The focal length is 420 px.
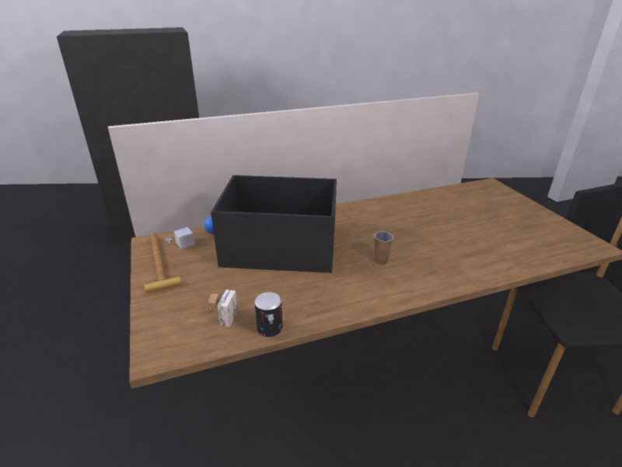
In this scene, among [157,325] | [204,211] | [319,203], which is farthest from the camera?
[204,211]

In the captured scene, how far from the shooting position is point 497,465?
1.630 m

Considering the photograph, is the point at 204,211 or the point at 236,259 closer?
the point at 236,259

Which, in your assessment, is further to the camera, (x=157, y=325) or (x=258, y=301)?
(x=157, y=325)

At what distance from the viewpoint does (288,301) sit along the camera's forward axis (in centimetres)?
131.5

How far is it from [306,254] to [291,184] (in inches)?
12.90

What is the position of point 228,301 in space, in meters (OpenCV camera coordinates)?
(-0.234, 0.194, 1.194)

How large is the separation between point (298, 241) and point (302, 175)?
2.322 ft

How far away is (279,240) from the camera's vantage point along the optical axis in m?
1.390

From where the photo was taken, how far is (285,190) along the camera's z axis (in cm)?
161.5

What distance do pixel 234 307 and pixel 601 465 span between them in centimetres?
157.5

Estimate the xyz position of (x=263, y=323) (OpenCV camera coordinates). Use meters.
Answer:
(-0.132, 0.248, 1.155)

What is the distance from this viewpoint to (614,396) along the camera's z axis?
1.903 metres

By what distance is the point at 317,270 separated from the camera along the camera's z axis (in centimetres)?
144.1

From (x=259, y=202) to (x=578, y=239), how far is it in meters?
1.262

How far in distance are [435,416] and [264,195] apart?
47.22 inches

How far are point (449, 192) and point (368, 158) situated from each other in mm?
431

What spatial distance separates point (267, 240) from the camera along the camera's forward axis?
1394 millimetres

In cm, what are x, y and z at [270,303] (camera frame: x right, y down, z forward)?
(-10.9, 19.2, 114.0)

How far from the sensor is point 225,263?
145.7 cm

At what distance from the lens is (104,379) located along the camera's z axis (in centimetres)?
197.1

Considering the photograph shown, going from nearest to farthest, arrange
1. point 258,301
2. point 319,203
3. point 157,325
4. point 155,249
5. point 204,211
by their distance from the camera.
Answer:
1. point 258,301
2. point 157,325
3. point 155,249
4. point 319,203
5. point 204,211

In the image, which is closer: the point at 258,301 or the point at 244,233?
the point at 258,301
